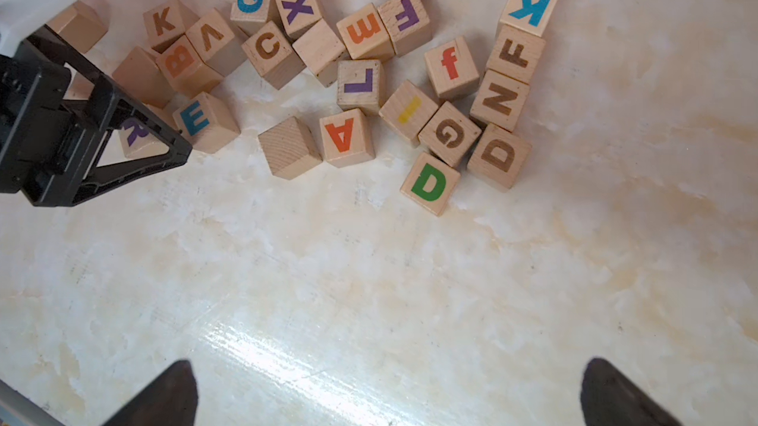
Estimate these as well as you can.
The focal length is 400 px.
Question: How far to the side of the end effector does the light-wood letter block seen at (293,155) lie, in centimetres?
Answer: With respect to the gripper tips, the lateral displacement of the light-wood letter block seen at (293,155) is 6.2 centimetres to the left.

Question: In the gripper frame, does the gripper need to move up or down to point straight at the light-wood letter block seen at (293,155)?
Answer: In the gripper frame, pointing straight at the light-wood letter block seen at (293,155) requires the gripper to move down.

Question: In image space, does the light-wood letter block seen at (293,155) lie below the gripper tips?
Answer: No.

